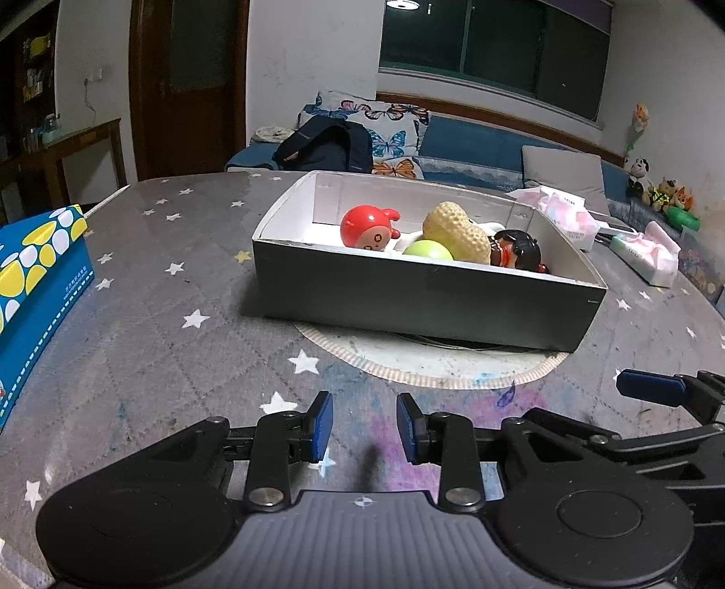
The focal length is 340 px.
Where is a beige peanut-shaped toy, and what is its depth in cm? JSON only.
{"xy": [447, 225], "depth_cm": 29.0}
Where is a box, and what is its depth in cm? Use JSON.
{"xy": [316, 279], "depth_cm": 23.8}
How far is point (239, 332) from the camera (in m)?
0.256
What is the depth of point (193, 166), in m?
2.077
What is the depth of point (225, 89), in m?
1.745
